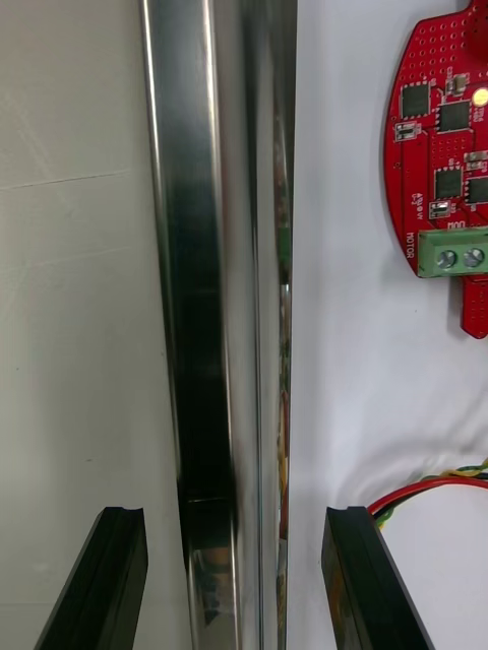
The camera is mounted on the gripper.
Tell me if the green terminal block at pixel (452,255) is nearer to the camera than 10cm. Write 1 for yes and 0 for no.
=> 1
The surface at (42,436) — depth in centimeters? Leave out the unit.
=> 11.5
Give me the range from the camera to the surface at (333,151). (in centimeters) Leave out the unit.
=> 9.1
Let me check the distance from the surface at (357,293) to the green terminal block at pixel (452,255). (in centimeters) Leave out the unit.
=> 2.5
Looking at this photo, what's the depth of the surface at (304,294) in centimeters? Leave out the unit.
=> 10.1
